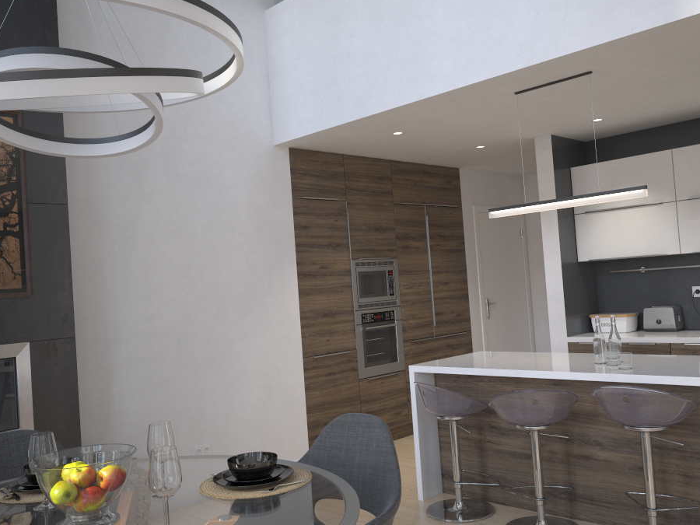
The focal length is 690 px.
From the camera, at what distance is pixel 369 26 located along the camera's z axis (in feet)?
15.0

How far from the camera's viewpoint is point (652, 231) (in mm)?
5335

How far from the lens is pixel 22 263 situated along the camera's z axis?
11.8 feet

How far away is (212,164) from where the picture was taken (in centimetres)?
489

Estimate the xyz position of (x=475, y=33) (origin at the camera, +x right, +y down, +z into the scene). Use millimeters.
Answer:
(723, -1317, 3975)

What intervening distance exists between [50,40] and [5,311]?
151 cm

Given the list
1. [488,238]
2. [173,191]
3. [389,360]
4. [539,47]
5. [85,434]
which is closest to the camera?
[539,47]

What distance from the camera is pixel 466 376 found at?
14.2 ft

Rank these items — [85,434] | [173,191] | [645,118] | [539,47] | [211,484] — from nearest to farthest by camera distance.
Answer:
[211,484]
[539,47]
[85,434]
[173,191]
[645,118]

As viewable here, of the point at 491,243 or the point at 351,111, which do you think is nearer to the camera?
the point at 351,111

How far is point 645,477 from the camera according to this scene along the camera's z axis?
3.27 metres

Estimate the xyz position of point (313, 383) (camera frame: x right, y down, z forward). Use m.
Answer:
(-0.29, 0.95, 5.40)

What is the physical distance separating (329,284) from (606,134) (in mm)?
2630

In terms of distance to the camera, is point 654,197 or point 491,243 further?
point 491,243

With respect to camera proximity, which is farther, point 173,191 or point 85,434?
point 173,191

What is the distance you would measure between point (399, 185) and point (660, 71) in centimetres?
270

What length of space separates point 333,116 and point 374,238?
1485mm

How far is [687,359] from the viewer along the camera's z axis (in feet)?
12.4

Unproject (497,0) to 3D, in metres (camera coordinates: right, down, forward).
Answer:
(0.83, -1.47, 3.87)

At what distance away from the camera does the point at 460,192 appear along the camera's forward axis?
6984 mm

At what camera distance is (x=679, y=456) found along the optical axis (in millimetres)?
3423

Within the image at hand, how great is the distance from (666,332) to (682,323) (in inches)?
7.7

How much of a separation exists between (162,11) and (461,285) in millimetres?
5541
